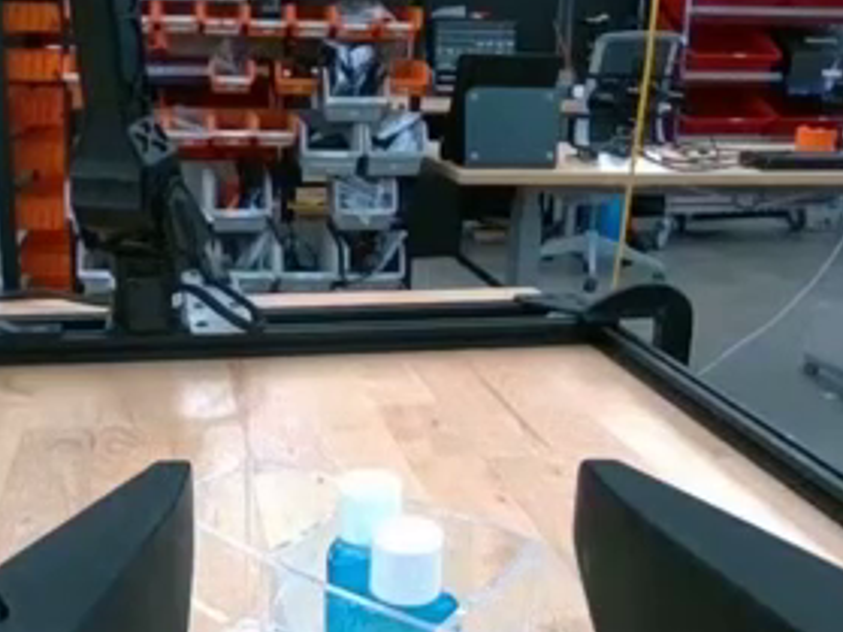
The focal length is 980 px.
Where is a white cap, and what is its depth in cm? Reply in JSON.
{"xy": [403, 566], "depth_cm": 30.2}
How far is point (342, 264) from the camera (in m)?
2.474
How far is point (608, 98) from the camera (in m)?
3.309
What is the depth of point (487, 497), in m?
0.541
